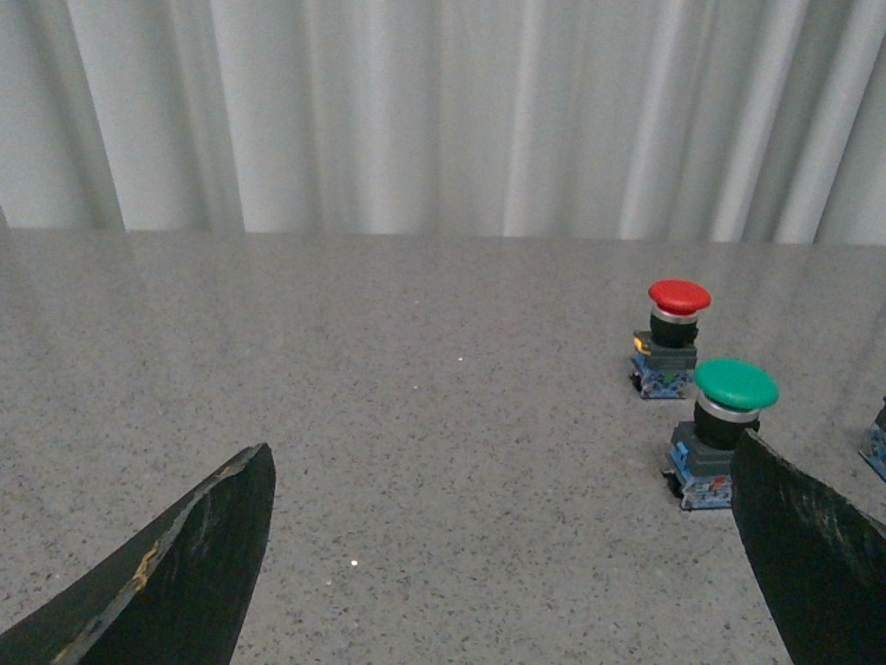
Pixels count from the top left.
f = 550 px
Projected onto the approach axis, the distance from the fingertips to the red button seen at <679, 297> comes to 0.24 meters.
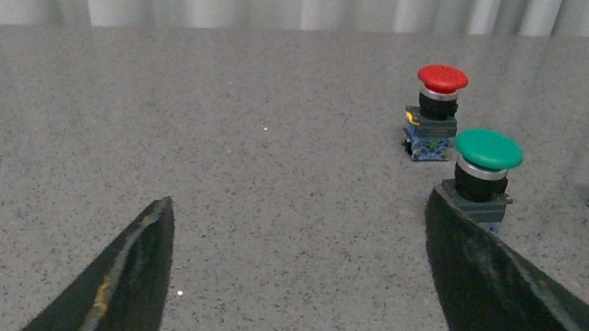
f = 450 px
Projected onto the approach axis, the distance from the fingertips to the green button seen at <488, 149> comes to 0.14 meters.
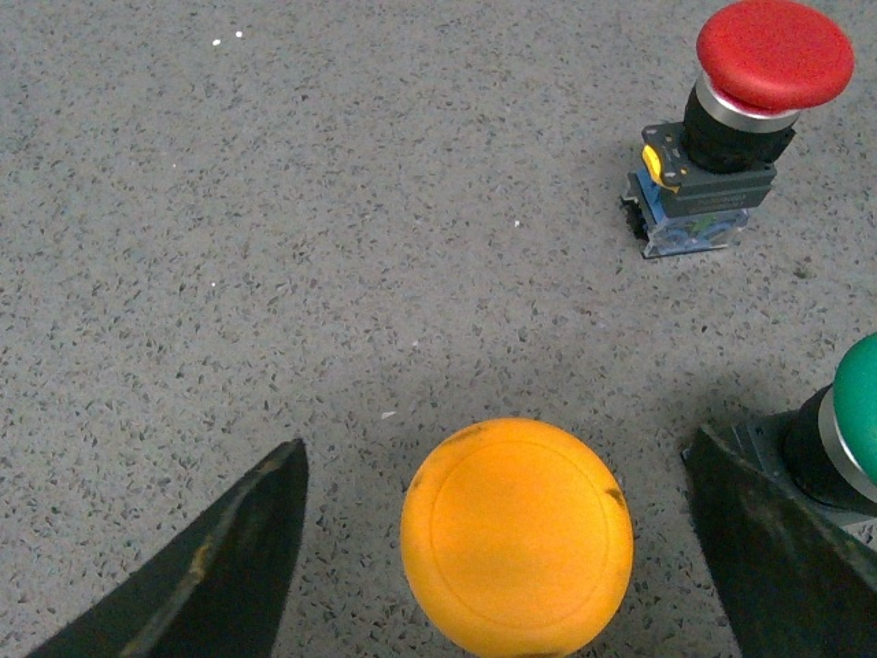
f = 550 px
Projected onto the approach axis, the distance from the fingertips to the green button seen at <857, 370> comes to 0.01 meters.
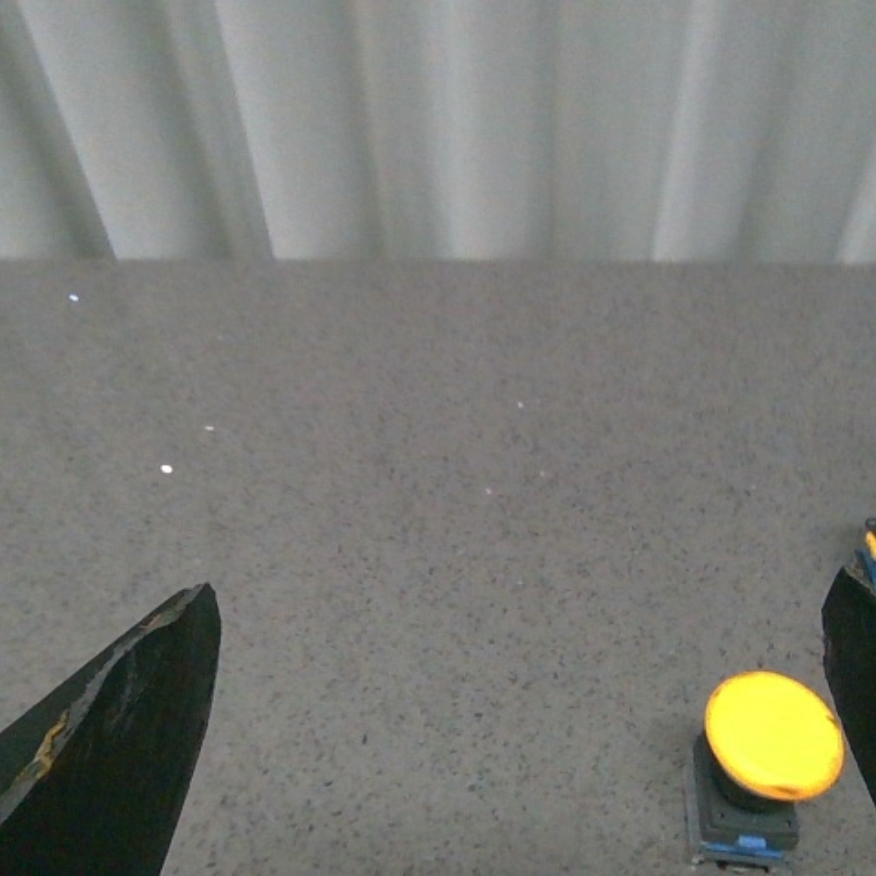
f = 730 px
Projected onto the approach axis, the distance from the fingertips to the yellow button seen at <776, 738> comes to 0.06 meters.
